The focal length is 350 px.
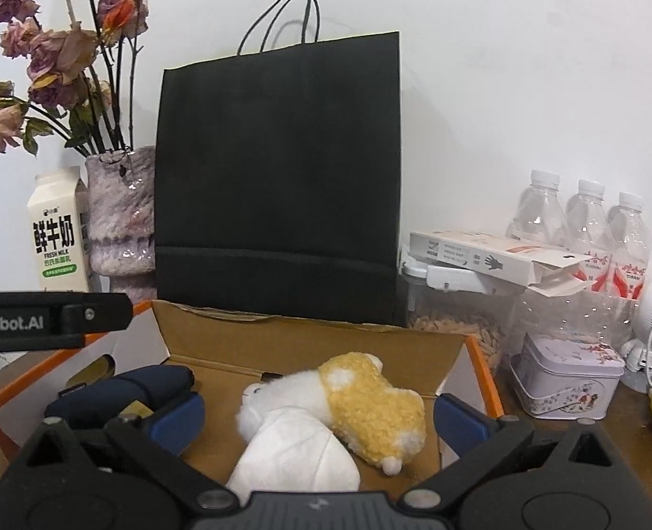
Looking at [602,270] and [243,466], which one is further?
[602,270]

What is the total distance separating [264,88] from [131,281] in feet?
0.86

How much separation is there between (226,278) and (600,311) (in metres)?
0.41

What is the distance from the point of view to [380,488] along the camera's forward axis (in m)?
0.20

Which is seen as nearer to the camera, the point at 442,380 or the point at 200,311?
the point at 442,380

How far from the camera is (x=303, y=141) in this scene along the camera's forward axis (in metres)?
0.29

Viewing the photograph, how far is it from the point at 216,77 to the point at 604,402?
0.49 m

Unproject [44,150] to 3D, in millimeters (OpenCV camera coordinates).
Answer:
(-552, -253, 508)

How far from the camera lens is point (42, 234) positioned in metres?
0.33

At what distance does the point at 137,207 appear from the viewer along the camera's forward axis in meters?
0.35

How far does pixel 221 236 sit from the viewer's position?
12.98 inches

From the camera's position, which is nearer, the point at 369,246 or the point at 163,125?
the point at 369,246

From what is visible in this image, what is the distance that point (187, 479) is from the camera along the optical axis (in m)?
0.06

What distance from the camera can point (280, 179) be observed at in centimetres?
30.3

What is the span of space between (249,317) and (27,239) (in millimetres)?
653

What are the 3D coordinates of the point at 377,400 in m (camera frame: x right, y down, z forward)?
(0.035, 0.090, 0.223)

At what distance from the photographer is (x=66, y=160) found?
49.9cm

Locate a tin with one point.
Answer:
(565, 378)
